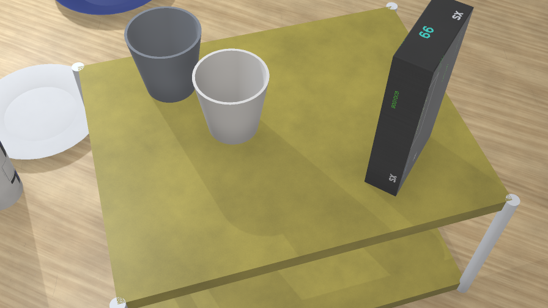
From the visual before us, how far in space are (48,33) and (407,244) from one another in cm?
70.4

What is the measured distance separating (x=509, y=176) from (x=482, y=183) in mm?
292

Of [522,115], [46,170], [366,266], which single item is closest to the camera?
[366,266]

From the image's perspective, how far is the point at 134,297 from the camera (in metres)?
0.594

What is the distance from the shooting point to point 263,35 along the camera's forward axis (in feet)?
2.657

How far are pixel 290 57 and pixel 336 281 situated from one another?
28.9cm

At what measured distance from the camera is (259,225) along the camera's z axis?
643mm

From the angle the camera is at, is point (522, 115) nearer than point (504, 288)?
No

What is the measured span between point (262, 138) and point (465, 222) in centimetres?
35.3

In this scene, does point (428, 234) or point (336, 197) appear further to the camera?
point (428, 234)

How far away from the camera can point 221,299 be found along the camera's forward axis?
0.800 m

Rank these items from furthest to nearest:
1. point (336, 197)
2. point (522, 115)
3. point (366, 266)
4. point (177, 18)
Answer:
1. point (522, 115)
2. point (366, 266)
3. point (177, 18)
4. point (336, 197)

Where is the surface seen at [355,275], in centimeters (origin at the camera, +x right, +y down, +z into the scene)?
(10.4, 15.6, 82.2)

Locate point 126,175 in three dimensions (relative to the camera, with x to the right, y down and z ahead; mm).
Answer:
(-156, 22, 677)

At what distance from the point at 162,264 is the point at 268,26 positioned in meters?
0.619

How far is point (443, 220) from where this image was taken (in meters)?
0.657

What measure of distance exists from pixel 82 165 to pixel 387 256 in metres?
0.457

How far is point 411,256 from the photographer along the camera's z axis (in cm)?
84.0

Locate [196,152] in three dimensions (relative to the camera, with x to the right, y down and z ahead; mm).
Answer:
(-84, -2, 696)

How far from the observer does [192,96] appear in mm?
745

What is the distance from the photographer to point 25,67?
1059 mm

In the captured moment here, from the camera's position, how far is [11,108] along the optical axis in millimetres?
999

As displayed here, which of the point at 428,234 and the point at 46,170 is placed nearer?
the point at 428,234
